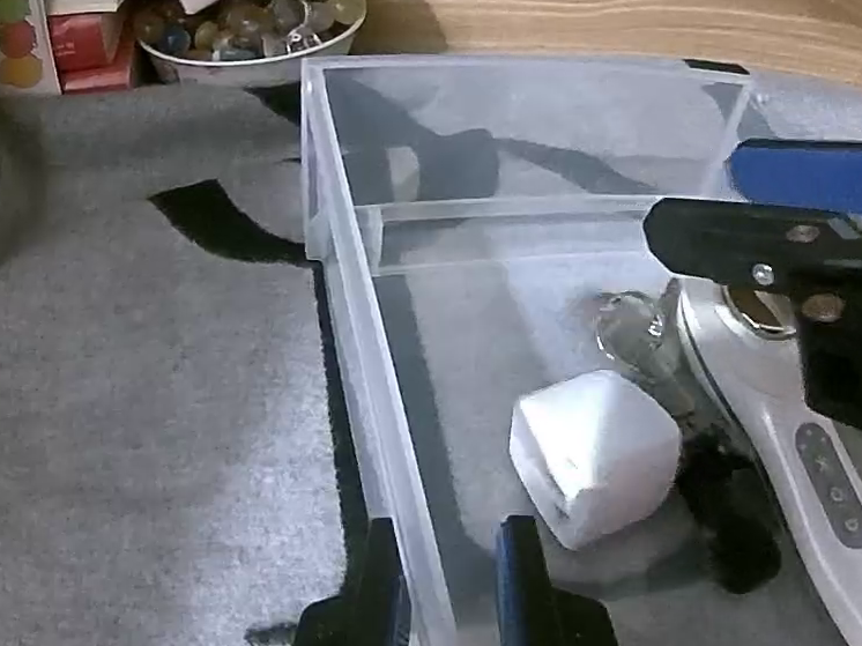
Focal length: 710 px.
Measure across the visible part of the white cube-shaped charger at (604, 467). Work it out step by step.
Real size ≈ 4.1 cm
Opposite edges: (565, 380), (631, 525)
Size in pixels = √((631 - 565)² + (525 - 380)²) = 159 px
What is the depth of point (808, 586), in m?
0.185
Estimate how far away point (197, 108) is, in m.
0.259
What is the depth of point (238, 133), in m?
0.267
